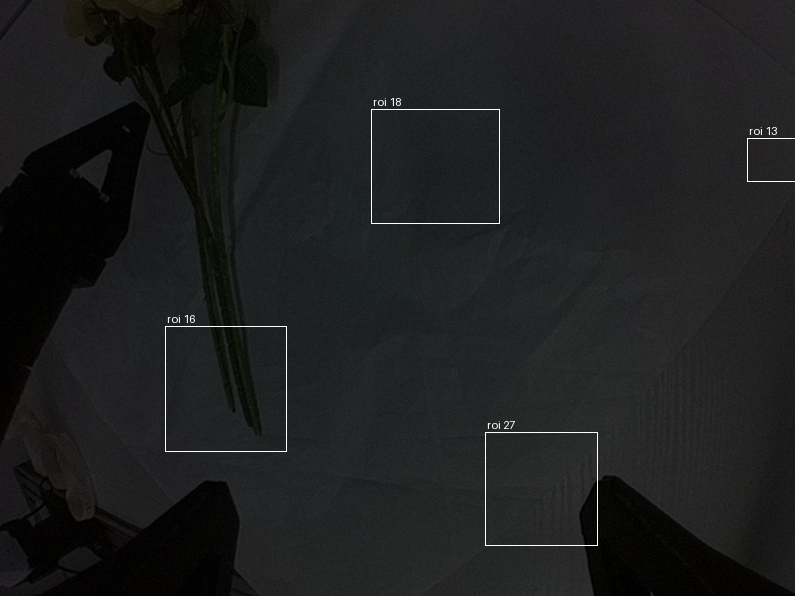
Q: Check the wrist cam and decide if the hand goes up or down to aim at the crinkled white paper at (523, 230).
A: up
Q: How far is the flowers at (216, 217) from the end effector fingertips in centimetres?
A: about 25.7 centimeters
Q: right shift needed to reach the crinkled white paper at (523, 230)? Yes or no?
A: yes
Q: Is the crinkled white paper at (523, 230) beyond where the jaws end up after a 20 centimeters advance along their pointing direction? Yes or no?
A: no
